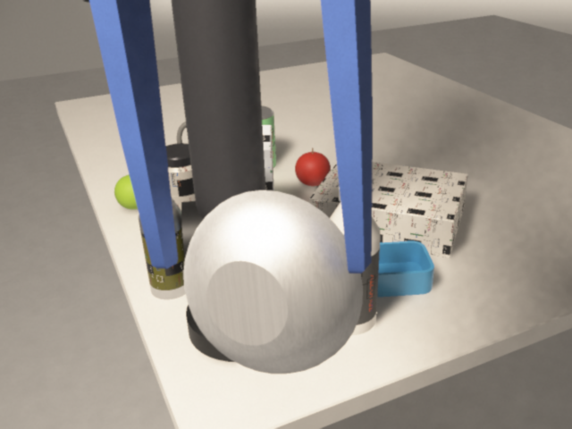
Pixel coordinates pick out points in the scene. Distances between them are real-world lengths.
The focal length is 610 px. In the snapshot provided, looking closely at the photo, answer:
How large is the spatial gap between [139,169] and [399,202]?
0.678 meters

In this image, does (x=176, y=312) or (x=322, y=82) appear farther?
(x=322, y=82)

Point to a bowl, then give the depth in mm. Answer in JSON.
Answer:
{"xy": [272, 282], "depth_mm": 235}

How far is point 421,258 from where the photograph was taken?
33.09 inches

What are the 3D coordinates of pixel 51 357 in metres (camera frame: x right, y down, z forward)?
(-0.768, 0.470, 2.017)

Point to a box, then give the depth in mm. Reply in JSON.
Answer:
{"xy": [407, 204], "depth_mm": 885}

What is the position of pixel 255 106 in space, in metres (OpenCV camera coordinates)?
(-0.030, -0.104, 0.590)

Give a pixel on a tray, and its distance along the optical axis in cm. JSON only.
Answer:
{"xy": [404, 261], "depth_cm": 85.7}

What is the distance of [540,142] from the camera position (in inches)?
48.14

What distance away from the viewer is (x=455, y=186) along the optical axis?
0.930 m

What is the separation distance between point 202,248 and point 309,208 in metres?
0.047

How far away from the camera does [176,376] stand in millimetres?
681

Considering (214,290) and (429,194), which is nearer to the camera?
(214,290)

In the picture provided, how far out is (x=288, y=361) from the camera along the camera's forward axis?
24.7 cm

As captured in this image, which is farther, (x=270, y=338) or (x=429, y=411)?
(x=429, y=411)

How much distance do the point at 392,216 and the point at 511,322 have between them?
0.221 m

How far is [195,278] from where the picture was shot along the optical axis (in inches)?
9.94

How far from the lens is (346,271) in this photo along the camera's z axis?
0.240 m

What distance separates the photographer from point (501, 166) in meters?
1.129

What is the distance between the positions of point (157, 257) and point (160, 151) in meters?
0.045
